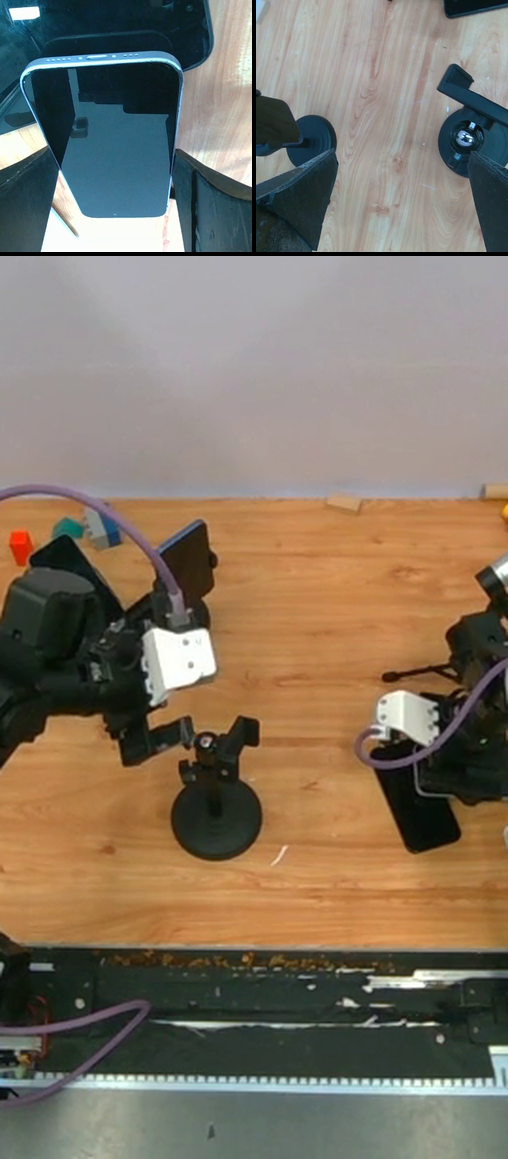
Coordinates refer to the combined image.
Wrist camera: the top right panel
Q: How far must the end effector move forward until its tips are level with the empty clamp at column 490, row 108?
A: Approx. 25 millimetres.
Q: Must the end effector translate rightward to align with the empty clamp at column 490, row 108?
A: Yes.
